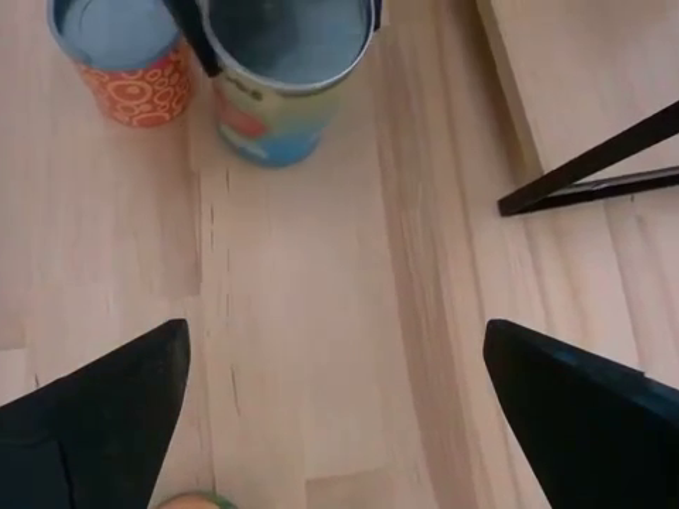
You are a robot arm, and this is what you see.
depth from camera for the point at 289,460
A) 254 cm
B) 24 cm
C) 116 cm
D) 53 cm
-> B
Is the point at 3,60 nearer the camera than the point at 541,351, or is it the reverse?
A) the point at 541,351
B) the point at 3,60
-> A
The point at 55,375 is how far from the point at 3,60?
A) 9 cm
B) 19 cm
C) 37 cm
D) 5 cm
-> B
